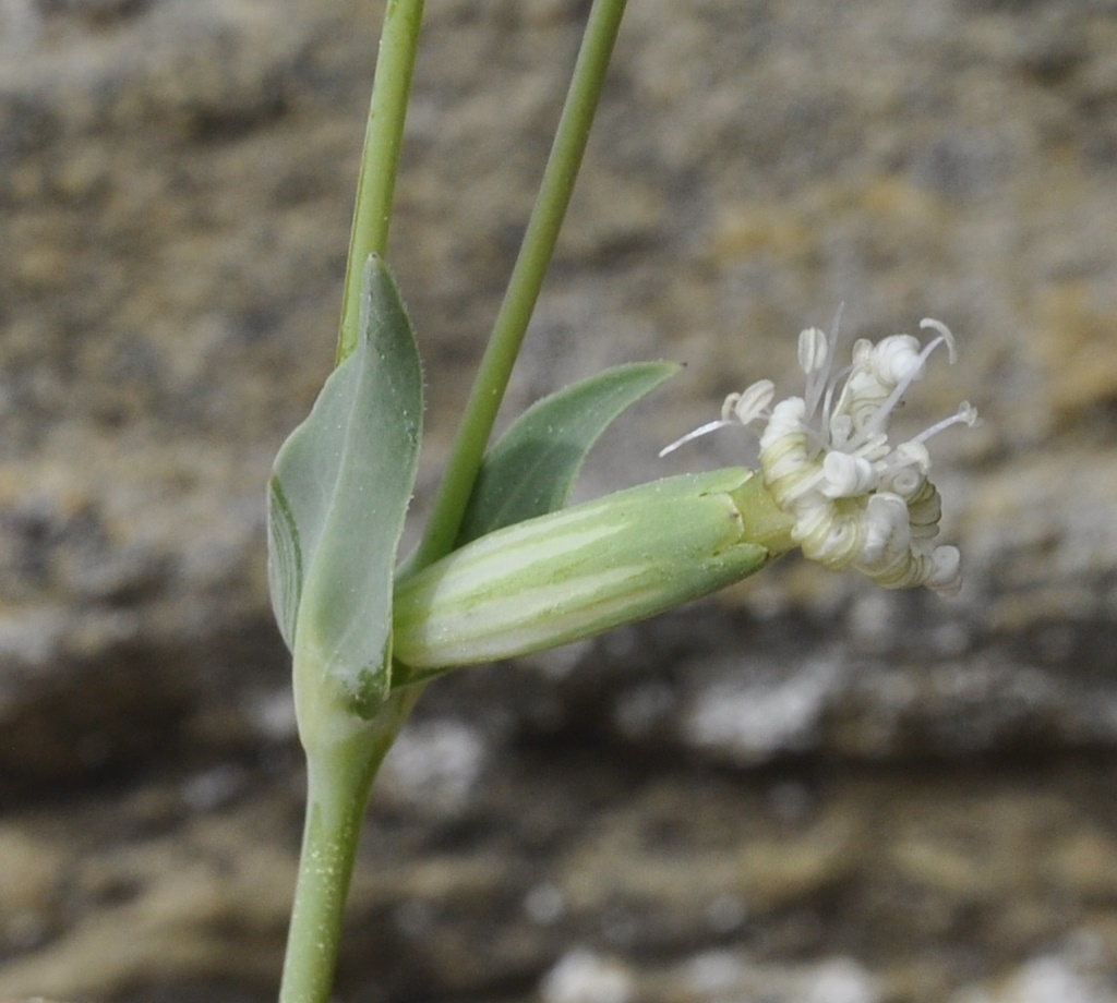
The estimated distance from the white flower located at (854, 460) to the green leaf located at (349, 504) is 1.5 centimetres.
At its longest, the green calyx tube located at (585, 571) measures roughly 1.2 centimetres.
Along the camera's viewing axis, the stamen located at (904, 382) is 6.3 centimetres out.
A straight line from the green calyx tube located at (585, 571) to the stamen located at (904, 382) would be 1.2 centimetres long.
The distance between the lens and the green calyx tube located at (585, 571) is 6.0 centimetres.
